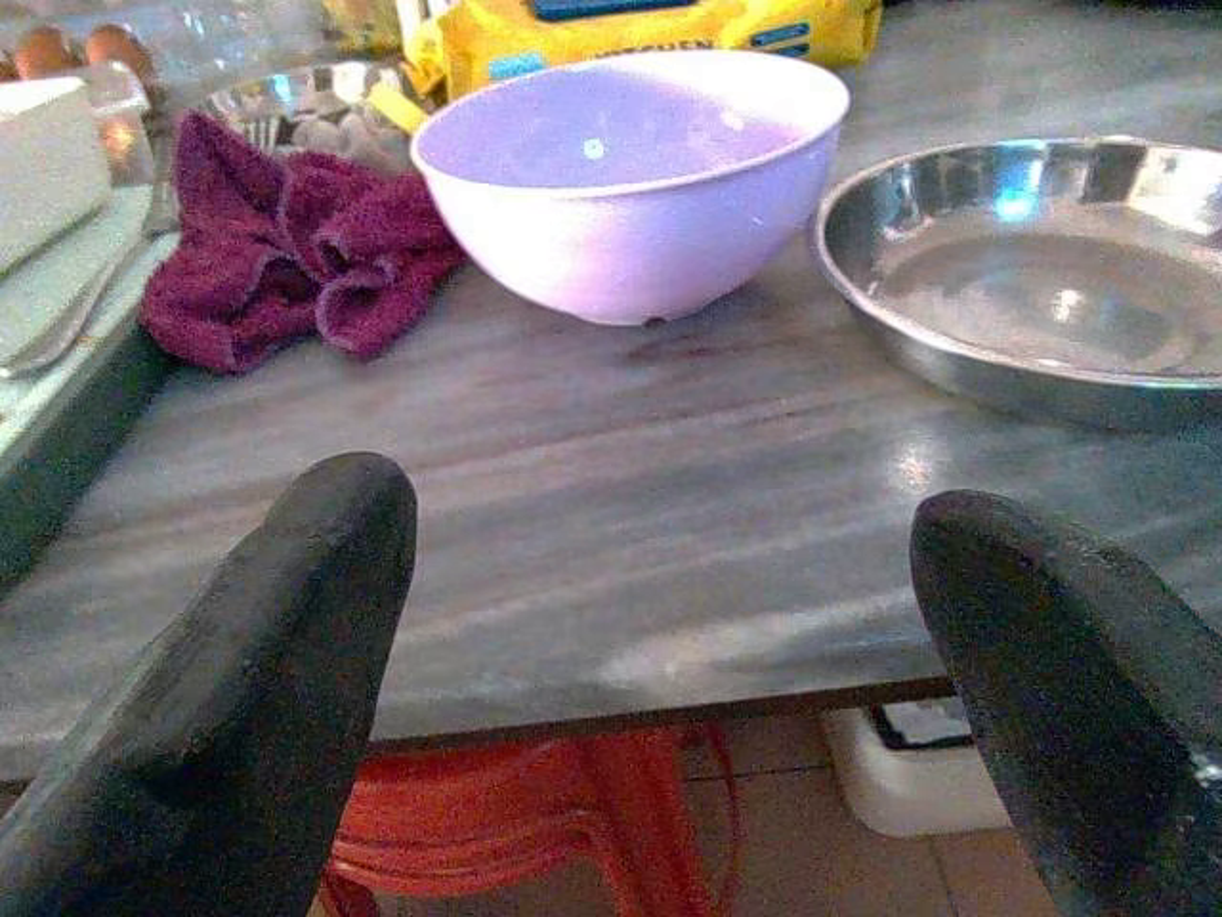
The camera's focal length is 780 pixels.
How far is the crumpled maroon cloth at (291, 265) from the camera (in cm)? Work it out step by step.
Real span ≈ 9.8 cm
Edge pixels: (180, 234), (430, 305)
Span in the image = sqrt((430 - 180)^2 + (305 - 234)^2) = 260 px
Distance = focal length * real span / span in the image = 780 * 9.8 / 260 = 29.4 cm
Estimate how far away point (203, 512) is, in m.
0.214
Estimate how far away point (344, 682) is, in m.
0.076
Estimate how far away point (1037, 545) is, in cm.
7.8
